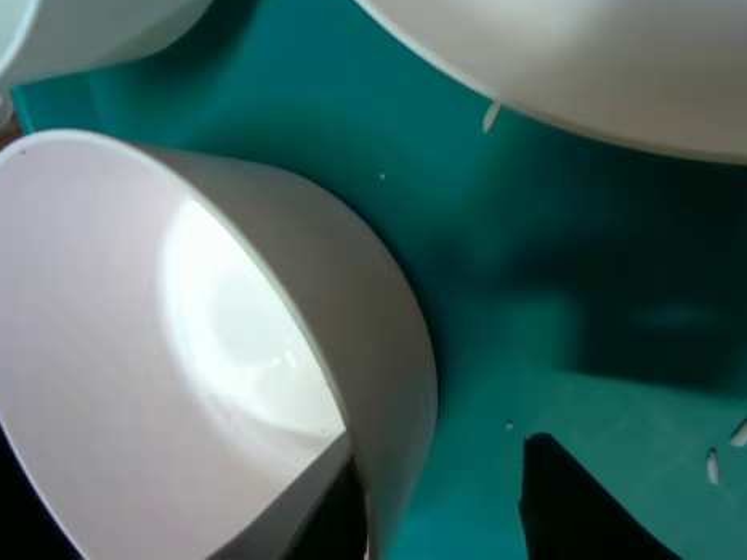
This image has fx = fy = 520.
Query: pointing line of jaws within 0.05m of the white cup @ 23,31
Answer yes or no.
Result: No.
Query: What is the remaining forward travel for the fingers to reach the white cup @ 23,31 (m)?
Result: 0.022
